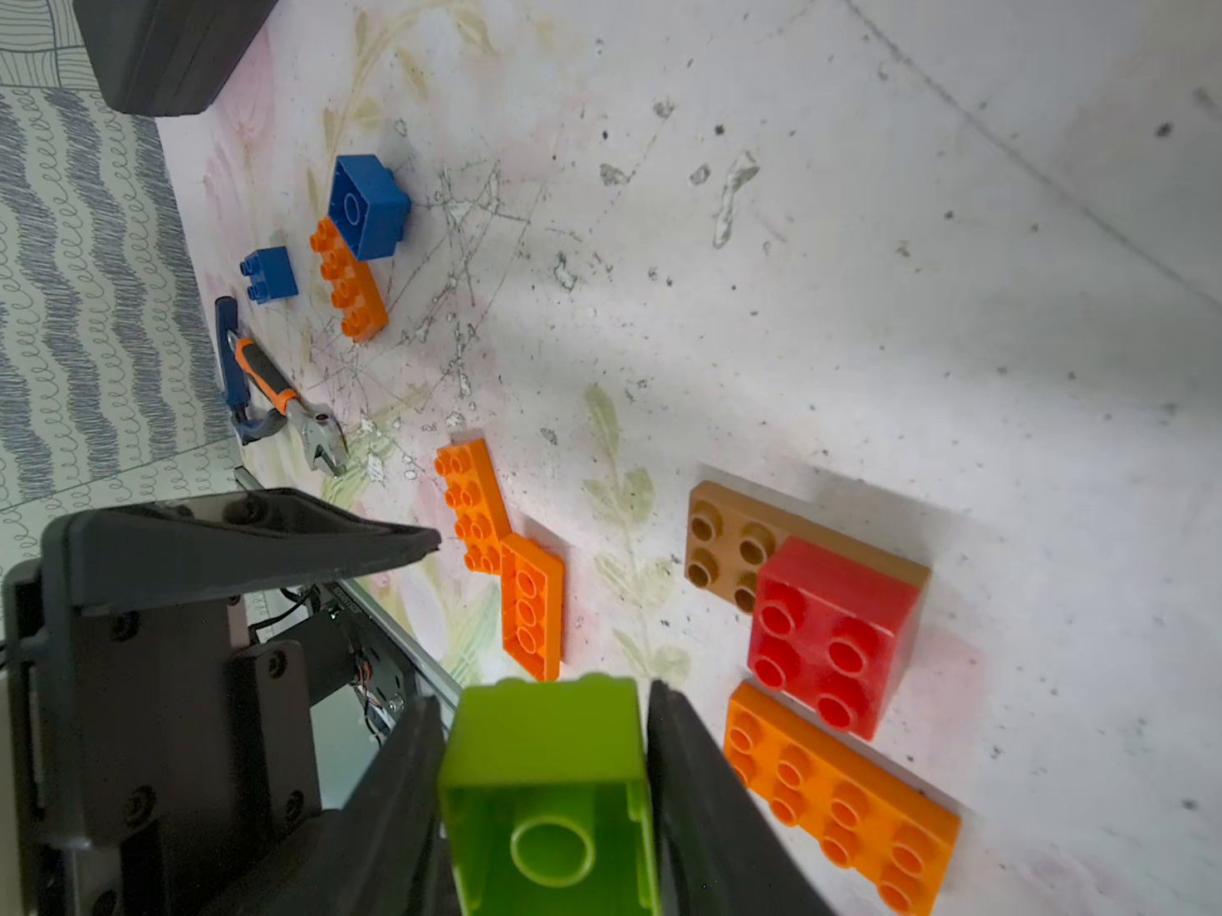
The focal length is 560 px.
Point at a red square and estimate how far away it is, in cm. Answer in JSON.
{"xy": [832, 616], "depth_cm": 13.1}
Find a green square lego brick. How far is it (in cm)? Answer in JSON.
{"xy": [544, 765], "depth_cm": 8.3}
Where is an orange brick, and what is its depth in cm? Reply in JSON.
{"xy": [882, 830], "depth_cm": 15.9}
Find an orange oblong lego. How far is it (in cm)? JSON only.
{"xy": [356, 298], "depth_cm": 30.5}
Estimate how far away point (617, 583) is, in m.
0.228
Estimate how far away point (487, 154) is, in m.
0.214
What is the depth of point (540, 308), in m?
0.216
